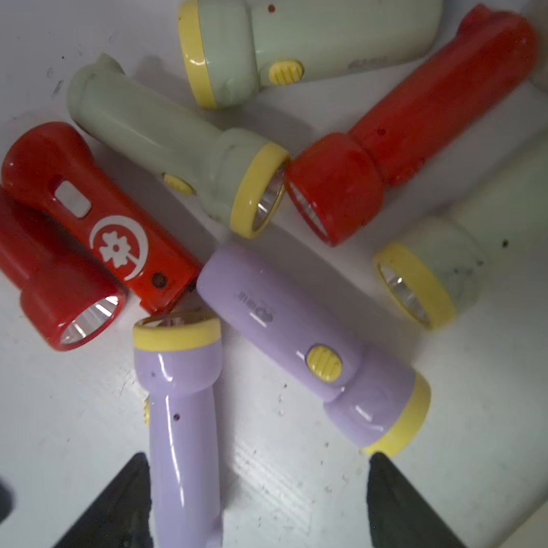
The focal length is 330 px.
Suppose the photo fades out column by column, beginning on the right. Is the lilac flashlight at [373, 393] gone before the middle of the picture? Yes.
Hit the lilac flashlight at [373, 393] from its right side, as seen in the image: would it move toward the picture's middle? Yes.
